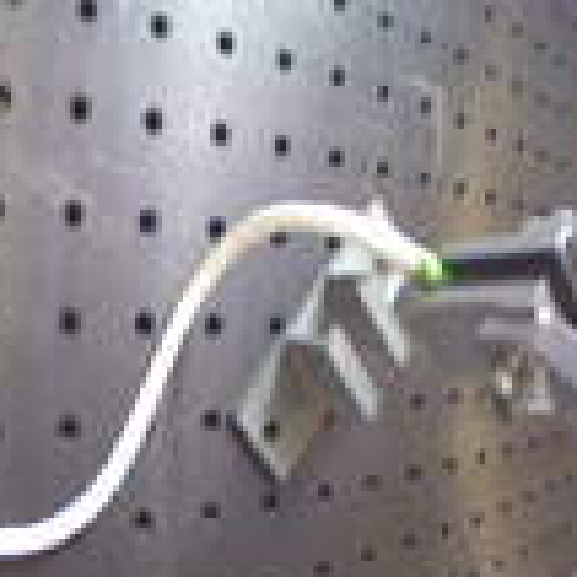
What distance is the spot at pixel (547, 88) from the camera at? 30.1 centimetres
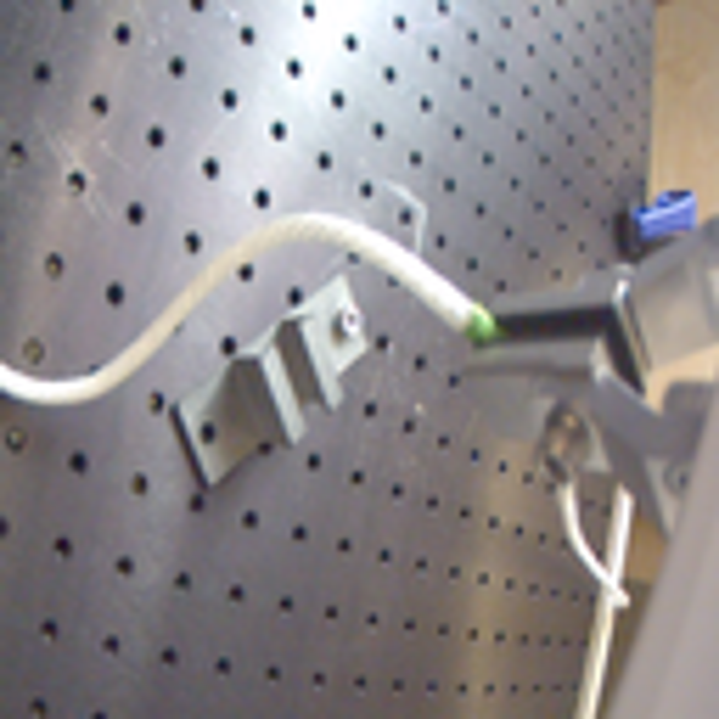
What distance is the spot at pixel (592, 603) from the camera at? 40.1 centimetres
